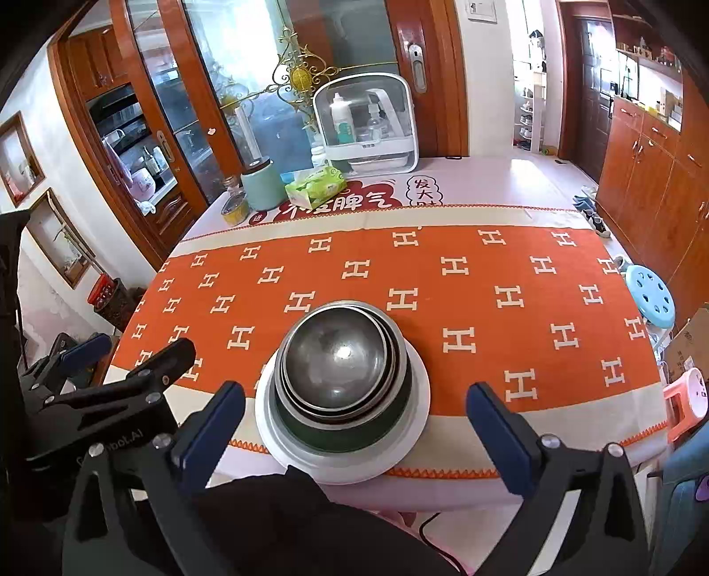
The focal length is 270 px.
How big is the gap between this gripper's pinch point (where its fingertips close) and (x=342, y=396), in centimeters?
13.2

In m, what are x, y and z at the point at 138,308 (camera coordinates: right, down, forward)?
(-0.585, 0.008, 0.557)

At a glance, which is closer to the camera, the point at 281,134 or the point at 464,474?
the point at 464,474

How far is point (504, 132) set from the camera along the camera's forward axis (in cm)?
62.2

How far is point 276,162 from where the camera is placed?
81.5 cm

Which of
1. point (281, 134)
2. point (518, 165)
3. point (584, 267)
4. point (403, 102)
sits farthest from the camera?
point (281, 134)

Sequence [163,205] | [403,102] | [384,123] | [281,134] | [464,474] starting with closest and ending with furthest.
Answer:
[464,474], [403,102], [384,123], [281,134], [163,205]

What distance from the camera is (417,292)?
1.353 ft

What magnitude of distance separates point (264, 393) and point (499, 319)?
343mm

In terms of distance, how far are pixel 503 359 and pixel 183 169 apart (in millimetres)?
1227

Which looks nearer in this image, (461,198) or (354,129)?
(461,198)

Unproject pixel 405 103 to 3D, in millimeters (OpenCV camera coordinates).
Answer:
(122, -493, 520)

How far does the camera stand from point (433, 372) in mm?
327

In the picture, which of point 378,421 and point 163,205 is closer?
point 378,421

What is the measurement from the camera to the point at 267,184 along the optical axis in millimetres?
636

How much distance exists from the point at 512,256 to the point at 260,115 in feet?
2.762

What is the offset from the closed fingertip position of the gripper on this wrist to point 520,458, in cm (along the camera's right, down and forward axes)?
(5.4, 1.4, -6.2)

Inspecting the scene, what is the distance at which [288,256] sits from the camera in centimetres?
53.3

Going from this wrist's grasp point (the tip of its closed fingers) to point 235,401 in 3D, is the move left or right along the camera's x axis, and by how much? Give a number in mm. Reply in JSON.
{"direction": "left", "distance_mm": 53}

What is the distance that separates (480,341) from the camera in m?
0.337

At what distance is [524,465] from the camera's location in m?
0.064

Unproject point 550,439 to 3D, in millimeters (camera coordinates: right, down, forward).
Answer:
(67, 46, 66)

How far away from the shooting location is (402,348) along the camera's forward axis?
0.892 ft

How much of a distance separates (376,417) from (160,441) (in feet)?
0.702

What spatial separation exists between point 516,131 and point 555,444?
360.8 centimetres

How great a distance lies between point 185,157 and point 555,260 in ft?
4.110

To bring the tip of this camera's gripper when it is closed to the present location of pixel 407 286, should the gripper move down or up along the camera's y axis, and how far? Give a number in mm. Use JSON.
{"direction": "up", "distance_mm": 66}
